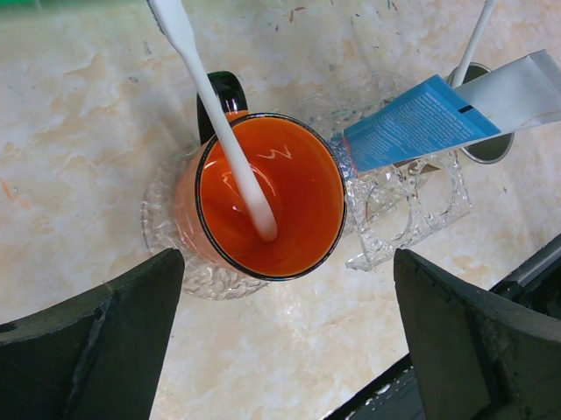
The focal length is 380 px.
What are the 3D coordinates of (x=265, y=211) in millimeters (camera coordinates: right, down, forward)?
(-10, 1, 242)

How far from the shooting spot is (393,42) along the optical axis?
365mm

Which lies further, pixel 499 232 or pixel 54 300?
pixel 499 232

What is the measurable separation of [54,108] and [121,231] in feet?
0.286

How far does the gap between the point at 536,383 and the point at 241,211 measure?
0.198 m

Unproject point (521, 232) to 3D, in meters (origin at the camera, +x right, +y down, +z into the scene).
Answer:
(0.274, 0.025, 0.423)

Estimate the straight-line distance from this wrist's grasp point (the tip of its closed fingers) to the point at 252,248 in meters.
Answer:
0.108

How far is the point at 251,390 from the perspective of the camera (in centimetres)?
27.6

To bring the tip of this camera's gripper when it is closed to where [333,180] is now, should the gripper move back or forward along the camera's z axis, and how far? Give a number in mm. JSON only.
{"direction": "forward", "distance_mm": 70}

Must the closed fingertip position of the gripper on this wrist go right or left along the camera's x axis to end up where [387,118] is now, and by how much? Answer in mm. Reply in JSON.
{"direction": "right", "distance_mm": 53}

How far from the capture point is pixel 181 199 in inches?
8.62

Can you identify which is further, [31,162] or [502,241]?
[502,241]

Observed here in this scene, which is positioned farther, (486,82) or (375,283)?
(375,283)

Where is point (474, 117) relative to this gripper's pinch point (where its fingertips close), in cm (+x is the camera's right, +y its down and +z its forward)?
(8.7, -6.2, 2.3)

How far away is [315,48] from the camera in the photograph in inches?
12.83

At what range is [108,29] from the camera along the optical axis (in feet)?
0.841

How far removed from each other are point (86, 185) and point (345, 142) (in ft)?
0.544

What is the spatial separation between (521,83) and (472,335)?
14.5 cm

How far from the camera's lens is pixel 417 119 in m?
0.185

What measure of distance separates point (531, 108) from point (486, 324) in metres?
0.154

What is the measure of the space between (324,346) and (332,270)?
61mm

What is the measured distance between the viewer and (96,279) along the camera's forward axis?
0.789 feet

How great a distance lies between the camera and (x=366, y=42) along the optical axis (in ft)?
1.153

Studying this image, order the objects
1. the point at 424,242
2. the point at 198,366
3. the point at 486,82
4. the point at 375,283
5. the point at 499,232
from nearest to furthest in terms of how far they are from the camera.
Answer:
the point at 486,82
the point at 198,366
the point at 375,283
the point at 424,242
the point at 499,232

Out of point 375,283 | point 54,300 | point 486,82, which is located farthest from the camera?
point 375,283

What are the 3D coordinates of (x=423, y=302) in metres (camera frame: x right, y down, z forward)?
(0.044, 0.029, 0.116)

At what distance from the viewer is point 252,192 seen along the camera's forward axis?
0.730 feet
